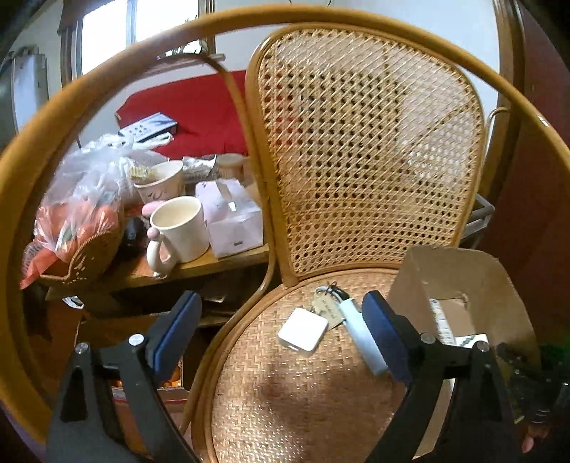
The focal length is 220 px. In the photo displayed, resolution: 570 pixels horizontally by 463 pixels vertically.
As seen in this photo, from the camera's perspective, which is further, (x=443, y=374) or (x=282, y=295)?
(x=282, y=295)

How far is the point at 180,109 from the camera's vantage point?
125.0cm

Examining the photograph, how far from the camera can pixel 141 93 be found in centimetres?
124.4

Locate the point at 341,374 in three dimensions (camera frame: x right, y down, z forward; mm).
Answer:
(70, 167, 214)

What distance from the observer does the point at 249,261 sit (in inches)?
15.26

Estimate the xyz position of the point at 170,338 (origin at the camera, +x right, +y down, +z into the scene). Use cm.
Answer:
(-4.4, 4.2, 7.3)

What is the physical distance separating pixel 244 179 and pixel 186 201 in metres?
0.186

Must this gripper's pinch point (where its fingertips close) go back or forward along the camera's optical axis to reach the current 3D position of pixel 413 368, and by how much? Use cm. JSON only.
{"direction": "back", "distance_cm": 7.3}

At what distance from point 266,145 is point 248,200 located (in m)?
0.139

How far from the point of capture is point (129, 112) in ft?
3.996

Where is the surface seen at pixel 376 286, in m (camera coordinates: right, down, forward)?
(0.152, 0.087, 0.324)

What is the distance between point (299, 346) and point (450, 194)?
315 mm

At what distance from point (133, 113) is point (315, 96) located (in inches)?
67.86

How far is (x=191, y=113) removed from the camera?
4.115 feet

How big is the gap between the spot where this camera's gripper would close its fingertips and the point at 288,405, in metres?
0.164

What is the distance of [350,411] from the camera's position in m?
0.174

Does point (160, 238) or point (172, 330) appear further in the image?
point (160, 238)

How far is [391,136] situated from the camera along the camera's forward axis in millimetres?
248

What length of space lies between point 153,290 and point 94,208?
0.258 metres

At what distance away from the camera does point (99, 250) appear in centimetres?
27.8

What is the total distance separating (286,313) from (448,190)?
1.028 ft

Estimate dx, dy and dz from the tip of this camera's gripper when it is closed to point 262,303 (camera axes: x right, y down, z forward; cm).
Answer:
(-2.9, 7.0, 18.3)

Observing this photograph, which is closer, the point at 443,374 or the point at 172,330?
the point at 443,374

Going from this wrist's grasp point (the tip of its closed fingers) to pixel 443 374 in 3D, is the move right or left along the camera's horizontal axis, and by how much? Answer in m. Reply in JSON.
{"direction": "right", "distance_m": 0.054}

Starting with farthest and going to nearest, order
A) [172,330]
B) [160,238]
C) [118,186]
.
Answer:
[118,186] > [160,238] > [172,330]

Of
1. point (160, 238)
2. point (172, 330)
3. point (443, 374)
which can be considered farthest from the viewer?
point (160, 238)

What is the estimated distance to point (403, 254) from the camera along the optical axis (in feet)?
1.102
